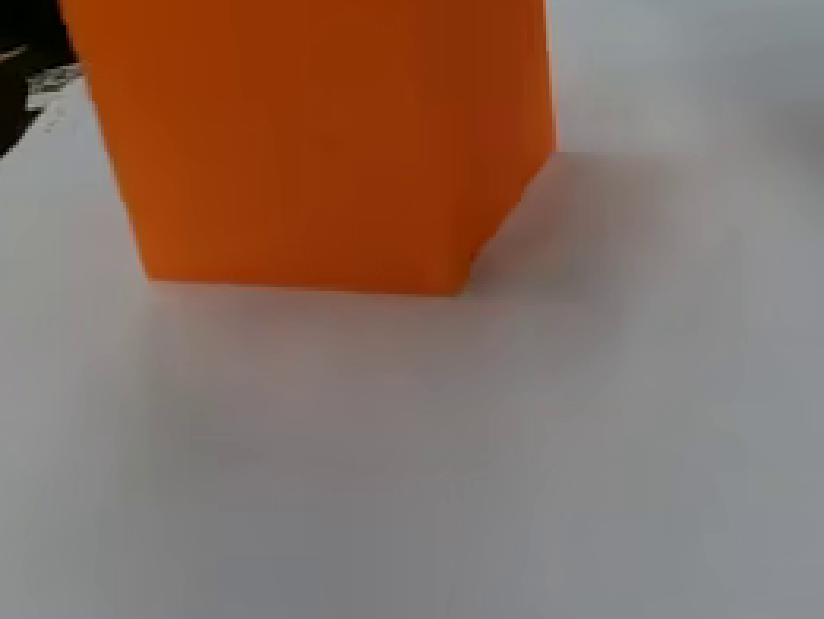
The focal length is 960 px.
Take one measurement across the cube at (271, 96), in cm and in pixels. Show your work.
Physical size ≈ 6.9 cm
Edge pixels: (93, 96), (550, 96)
Size in pixels = 550 - 93 = 457 px
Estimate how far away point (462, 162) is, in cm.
11.8
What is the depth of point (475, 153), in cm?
12.2
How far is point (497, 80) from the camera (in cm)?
12.7
